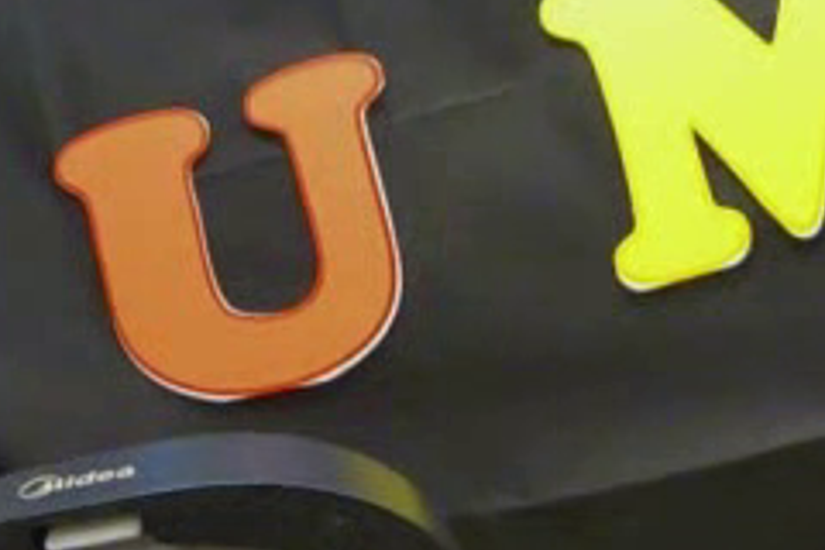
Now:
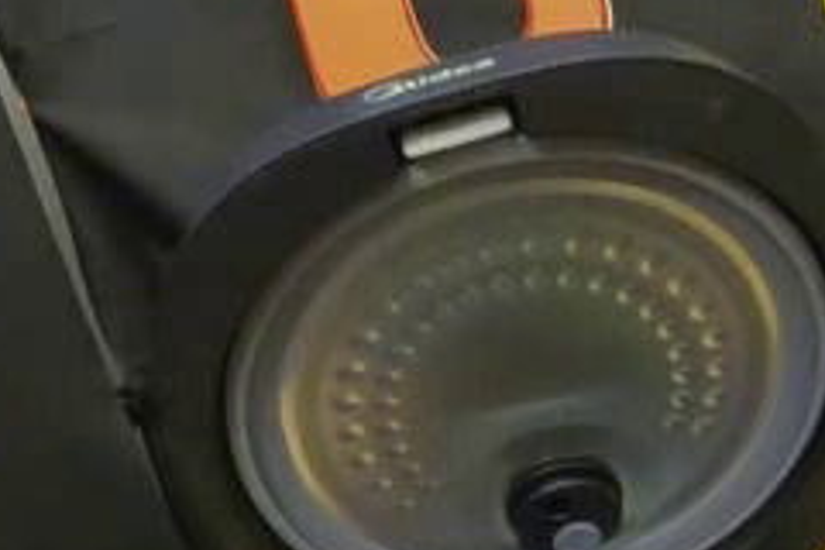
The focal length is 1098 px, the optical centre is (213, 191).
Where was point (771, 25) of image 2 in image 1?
[558, 289]
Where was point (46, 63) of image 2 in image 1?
out of view
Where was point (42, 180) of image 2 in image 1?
out of view
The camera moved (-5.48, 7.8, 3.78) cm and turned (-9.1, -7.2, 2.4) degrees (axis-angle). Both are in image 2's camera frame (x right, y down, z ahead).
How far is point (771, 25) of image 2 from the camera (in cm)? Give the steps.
Same point in image 1: (558, 289)
Lens distortion: too large to triangulate
Estimated depth: about 75.2 cm
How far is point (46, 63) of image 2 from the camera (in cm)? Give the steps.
Same point in image 1: out of view, so can't triangulate
Estimated depth: about 109.7 cm
